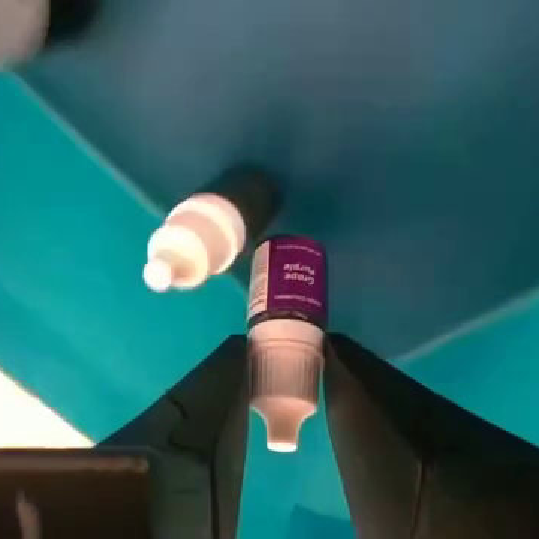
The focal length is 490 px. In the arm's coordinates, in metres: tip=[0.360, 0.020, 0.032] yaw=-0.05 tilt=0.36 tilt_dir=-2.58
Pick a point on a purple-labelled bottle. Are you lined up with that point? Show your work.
Purple-labelled bottle: pixel (286, 285)
Spot straight below the gripper: (291, 358)
Offset right in the picture ≈ -0.002 m
Offset up in the picture ≈ 0.017 m
Picture right, in the arm's axes = (cos(yaw), sin(yaw)) = (cos(-0.05), sin(-0.05)) = (0.999, -0.050)
Picture up, in the arm's axes = (-sin(yaw), cos(yaw)) = (0.050, 0.999)
Move = offset right * picture right + offset up * picture up = -0.002 * (0.999, -0.050) + 0.017 * (0.050, 0.999) = (-0.001, 0.017) m
Target = tip + move = (0.360, 0.020) + (-0.001, 0.017) = (0.359, 0.037) m
Length of the move = sqrt((-0.001)^2 + 0.017^2) = 0.017 m
Lined up (within 0.02 m)? 0.017 < 0.02, so yes
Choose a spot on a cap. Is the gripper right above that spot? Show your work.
Cap: pixel (283, 360)
Spot straight below the gripper: (291, 358)
Offset right in the picture ≈ 0.001 m
Offset up in the picture ≈ 0.008 m
Picture right, in the arm's axes = (cos(yaw), sin(yaw)) = (cos(-0.05), sin(-0.05)) = (0.999, -0.050)
Picture up, in the arm's axes = (-sin(yaw), cos(yaw)) = (0.050, 0.999)
Move = offset right * picture right + offset up * picture up = 0.001 * (0.999, -0.050) + 0.008 * (0.050, 0.999) = (0.001, 0.008) m
Target = tip + move = (0.360, 0.020) + (0.001, 0.008) = (0.361, 0.028) m
Length of the move = sqrt(0.001^2 + 0.008^2) = 0.008 m
Lined up (within 0.02 m)? 0.008 < 0.02, so yes
